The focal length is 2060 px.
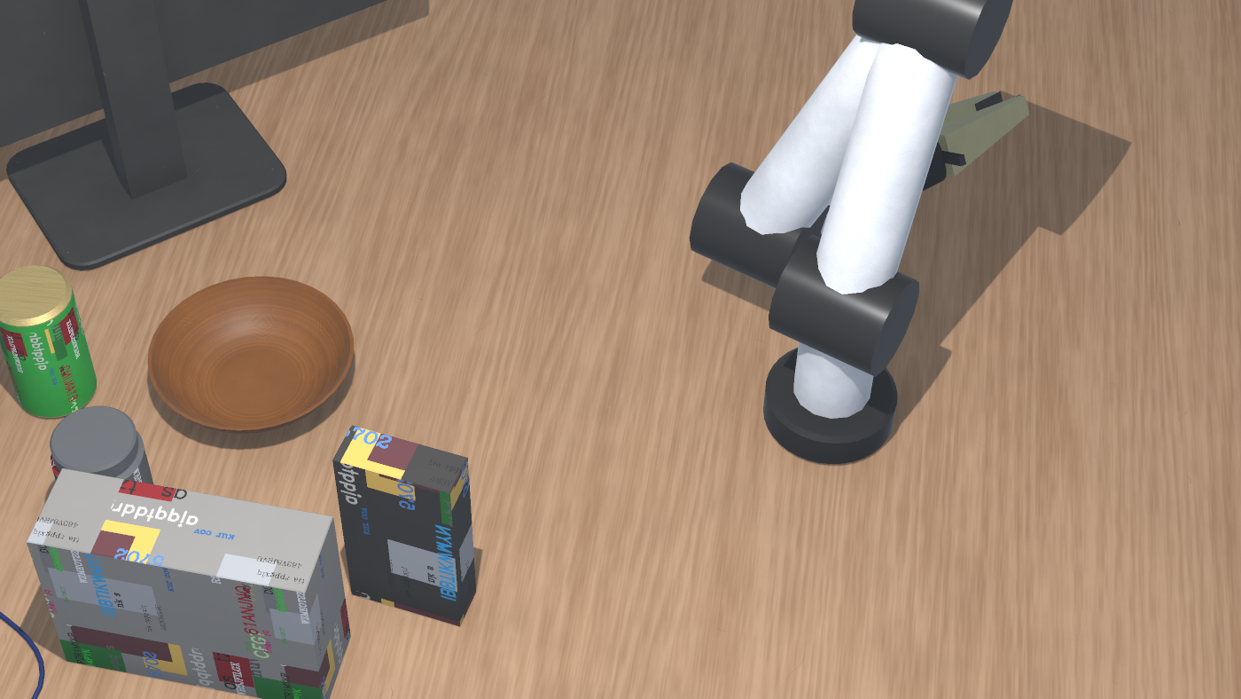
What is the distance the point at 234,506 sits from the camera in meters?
1.464

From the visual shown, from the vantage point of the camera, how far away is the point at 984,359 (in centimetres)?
177.2

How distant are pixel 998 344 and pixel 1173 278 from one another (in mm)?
185

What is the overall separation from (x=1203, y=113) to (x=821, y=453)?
1.928ft

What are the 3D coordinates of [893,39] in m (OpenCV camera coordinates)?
(0.196, -0.223, 1.485)

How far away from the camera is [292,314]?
5.797ft

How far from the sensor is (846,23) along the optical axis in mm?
2062

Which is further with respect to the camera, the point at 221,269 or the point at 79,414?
the point at 221,269

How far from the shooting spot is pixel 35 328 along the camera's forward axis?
162.5 centimetres

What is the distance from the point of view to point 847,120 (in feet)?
5.134

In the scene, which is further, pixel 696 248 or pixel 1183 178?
pixel 1183 178

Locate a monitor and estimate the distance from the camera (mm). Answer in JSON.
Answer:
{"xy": [145, 150], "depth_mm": 1838}

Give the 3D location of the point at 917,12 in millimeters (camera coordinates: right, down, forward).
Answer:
(210, -238, 1458)

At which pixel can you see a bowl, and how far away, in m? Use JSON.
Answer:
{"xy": [251, 354], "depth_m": 1.757}

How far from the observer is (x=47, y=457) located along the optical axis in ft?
5.529

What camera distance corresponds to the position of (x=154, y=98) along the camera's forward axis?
1.804 meters

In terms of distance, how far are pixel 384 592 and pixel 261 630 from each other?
13.9cm

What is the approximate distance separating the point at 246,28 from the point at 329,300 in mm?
278

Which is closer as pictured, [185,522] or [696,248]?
[185,522]
